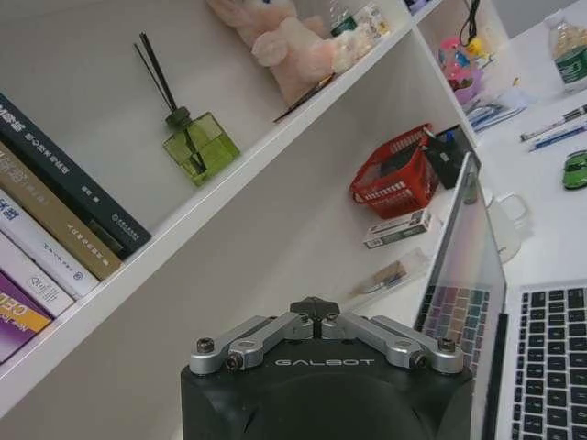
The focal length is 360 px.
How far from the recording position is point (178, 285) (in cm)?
55.0

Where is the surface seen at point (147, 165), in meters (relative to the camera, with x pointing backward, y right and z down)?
(-0.561, -0.230, -0.092)

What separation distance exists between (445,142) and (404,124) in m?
0.196

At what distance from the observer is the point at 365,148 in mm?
1004

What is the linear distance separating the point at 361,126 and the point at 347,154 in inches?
5.31

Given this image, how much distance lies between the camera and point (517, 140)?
2.619ft

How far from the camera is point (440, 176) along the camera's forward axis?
830 millimetres

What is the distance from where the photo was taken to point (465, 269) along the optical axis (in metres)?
0.330

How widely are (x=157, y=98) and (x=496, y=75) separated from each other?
1199 mm

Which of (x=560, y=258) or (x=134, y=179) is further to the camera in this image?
(x=134, y=179)

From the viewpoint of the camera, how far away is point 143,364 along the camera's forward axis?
489mm

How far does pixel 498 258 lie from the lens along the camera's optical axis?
432 mm

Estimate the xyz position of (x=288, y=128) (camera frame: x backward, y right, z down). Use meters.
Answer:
(-0.438, -0.008, -0.116)

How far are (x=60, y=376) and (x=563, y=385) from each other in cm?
54.0

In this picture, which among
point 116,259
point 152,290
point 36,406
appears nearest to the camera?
point 116,259

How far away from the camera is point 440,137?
78.7 cm

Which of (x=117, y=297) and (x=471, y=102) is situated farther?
(x=471, y=102)

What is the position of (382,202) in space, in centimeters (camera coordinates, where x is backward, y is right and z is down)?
(-84.0, 20.2, -5.2)

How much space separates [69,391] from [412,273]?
21.10 inches

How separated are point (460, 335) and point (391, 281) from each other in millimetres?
346

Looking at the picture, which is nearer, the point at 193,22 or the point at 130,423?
the point at 130,423

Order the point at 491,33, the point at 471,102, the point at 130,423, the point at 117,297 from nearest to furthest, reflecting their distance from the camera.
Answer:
the point at 117,297 → the point at 130,423 → the point at 471,102 → the point at 491,33

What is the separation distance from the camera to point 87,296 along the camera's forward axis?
28.3cm
